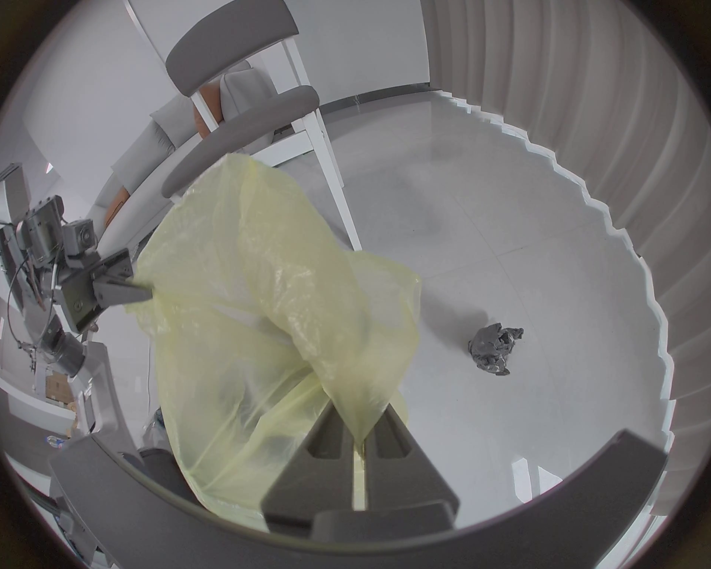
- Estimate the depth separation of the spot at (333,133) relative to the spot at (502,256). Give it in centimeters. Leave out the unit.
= 62.2
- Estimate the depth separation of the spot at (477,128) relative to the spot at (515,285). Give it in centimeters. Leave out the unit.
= 39.3
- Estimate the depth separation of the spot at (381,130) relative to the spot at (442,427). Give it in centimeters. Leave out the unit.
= 63.1
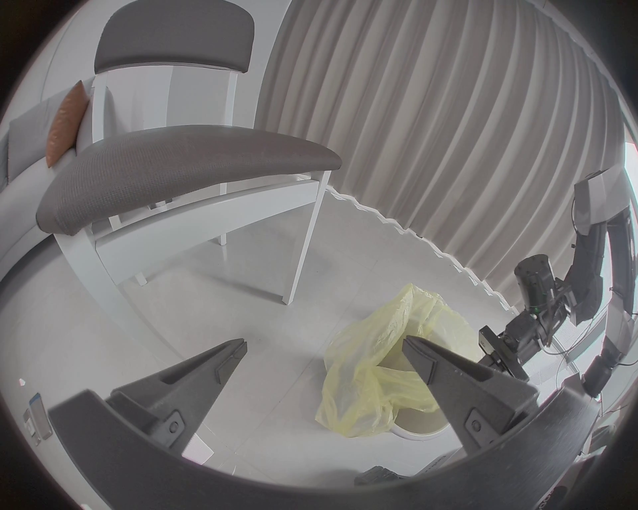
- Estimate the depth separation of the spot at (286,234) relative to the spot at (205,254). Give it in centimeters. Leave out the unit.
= 24.2
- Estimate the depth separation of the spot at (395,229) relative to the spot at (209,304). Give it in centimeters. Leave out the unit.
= 82.8
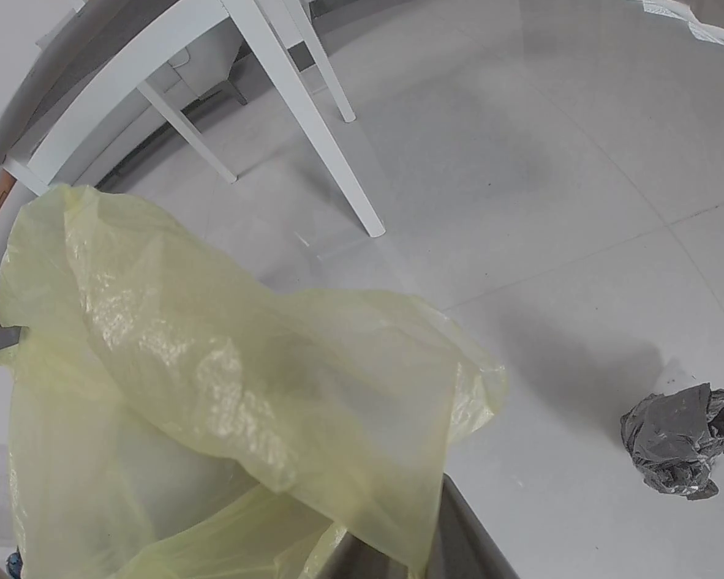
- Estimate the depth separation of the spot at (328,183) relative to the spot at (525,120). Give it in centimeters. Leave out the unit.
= 12.4
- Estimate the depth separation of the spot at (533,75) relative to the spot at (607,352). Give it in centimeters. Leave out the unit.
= 26.3
